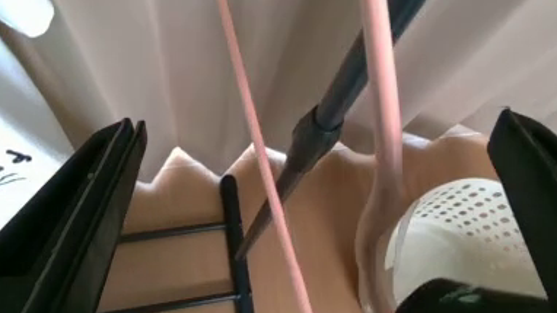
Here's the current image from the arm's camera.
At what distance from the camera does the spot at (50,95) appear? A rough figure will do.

63 cm

